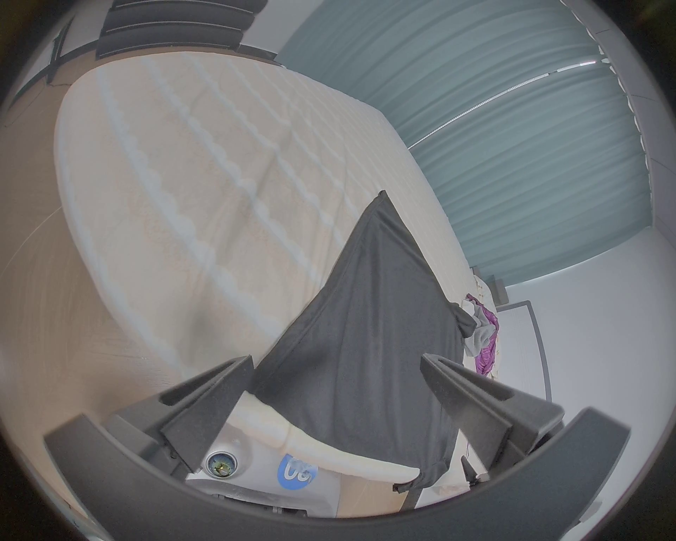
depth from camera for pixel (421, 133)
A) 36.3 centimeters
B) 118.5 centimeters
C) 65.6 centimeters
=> B
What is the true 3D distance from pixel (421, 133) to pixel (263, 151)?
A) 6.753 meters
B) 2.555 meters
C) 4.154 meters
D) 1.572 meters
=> D
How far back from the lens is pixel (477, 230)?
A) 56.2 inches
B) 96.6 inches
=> A
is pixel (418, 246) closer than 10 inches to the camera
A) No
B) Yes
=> A
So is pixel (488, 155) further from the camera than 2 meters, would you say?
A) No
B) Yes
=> A
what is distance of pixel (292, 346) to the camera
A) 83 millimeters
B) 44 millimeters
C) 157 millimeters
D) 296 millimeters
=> C
